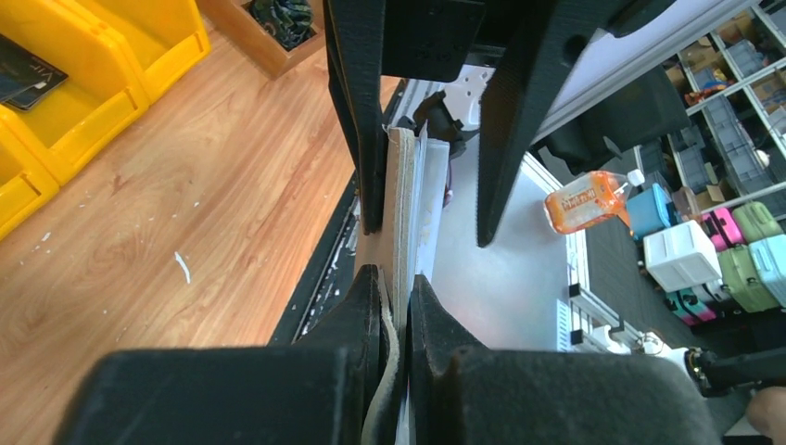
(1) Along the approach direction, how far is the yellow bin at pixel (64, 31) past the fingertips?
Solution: 264 millimeters
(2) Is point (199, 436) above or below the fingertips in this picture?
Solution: Below
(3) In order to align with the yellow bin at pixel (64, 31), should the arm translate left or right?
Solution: Left
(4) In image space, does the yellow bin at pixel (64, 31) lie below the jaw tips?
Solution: No
